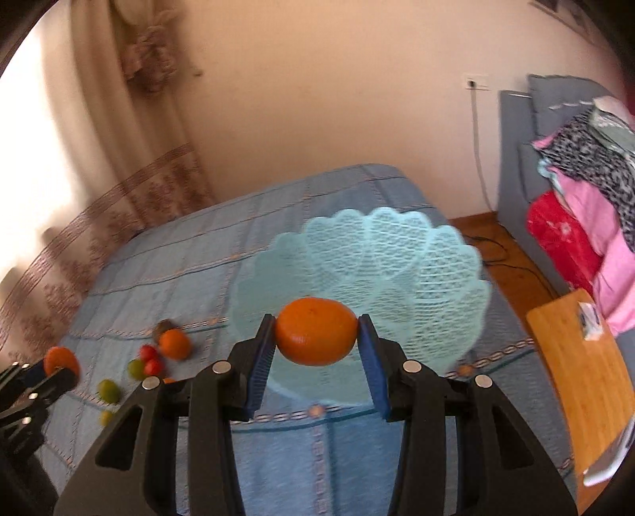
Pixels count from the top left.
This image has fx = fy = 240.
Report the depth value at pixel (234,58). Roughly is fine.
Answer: The depth is 80 centimeters.
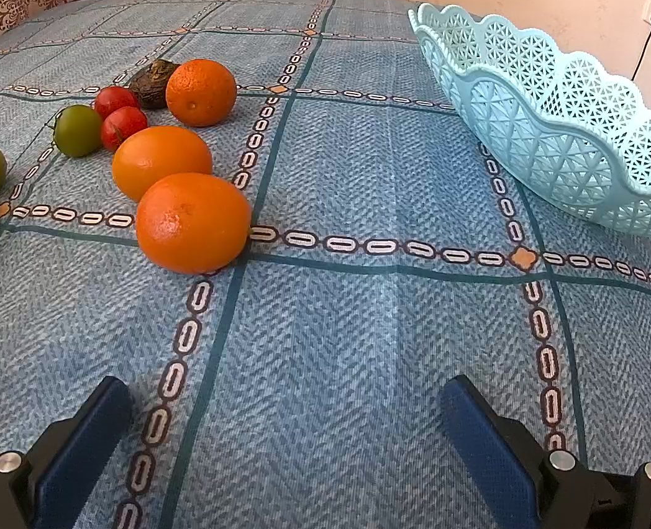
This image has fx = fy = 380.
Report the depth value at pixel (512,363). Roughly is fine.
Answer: The depth is 12 centimeters.
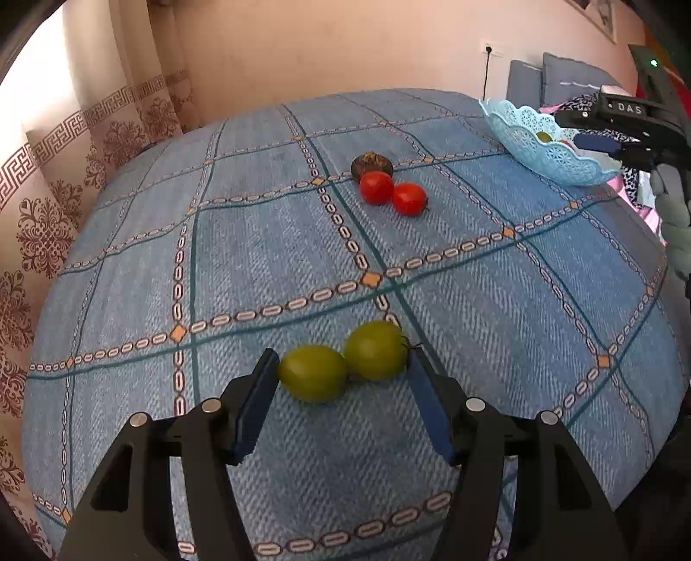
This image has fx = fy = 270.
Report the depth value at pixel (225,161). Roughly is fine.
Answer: The depth is 29 centimeters.
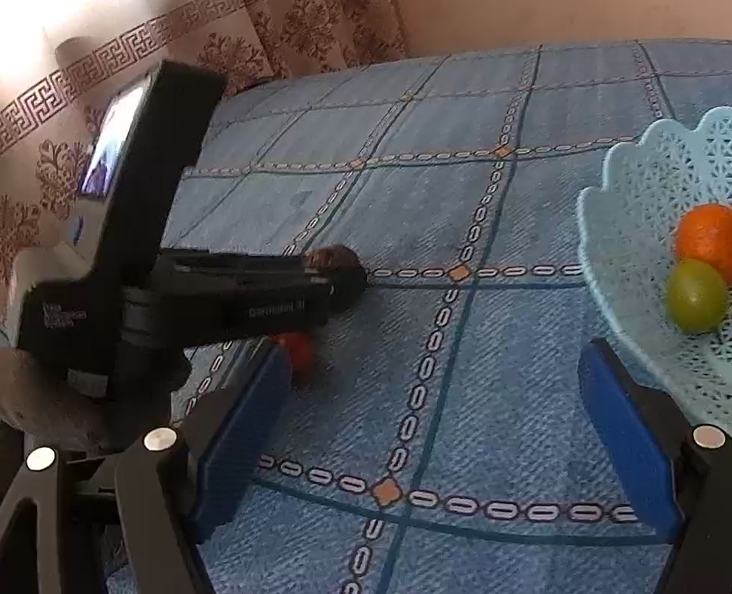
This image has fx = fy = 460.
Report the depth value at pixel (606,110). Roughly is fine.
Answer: The depth is 31 centimeters.
